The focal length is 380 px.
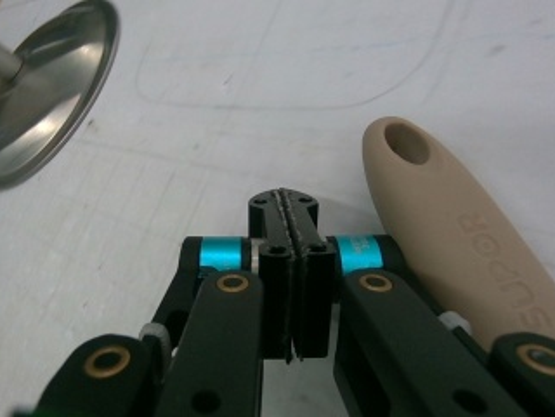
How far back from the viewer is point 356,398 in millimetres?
70

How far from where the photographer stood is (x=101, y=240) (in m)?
0.153

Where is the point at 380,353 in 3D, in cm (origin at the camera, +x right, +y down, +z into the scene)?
(1.5, 2.1, 5.6)

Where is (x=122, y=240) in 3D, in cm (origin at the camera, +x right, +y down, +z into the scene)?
(-6.3, 1.3, 14.7)

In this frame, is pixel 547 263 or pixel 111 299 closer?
pixel 547 263

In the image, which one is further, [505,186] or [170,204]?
[170,204]

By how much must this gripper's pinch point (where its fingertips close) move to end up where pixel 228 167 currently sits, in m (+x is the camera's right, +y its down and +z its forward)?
(-0.016, -0.021, 0.023)

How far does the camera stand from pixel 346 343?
72mm

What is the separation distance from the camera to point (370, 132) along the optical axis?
8.8 centimetres

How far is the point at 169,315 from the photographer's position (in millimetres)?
69

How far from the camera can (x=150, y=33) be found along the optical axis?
0.198 meters

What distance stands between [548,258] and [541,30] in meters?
0.060

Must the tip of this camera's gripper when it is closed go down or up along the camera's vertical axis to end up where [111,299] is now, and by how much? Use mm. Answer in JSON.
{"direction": "down", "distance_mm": 28}

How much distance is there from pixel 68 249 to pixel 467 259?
0.157m

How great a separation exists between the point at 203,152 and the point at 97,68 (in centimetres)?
11.4

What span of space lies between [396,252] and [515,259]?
0.020 metres

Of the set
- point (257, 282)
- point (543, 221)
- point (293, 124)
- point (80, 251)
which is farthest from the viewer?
point (80, 251)

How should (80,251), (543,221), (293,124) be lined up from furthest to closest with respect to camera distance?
1. (80,251)
2. (293,124)
3. (543,221)

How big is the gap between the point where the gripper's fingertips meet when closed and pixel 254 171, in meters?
0.026

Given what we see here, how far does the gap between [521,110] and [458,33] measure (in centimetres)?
3.1

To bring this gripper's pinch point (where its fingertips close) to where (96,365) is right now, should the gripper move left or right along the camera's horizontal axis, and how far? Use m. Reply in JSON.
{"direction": "left", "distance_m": 0.023}

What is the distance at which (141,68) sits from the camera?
18.9 cm

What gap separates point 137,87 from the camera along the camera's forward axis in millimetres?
183

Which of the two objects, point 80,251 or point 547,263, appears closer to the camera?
point 547,263

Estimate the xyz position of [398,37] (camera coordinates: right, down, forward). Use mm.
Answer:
(38, -54, 123)

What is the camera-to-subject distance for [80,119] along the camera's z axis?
197 millimetres

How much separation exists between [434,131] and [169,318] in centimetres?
8.4
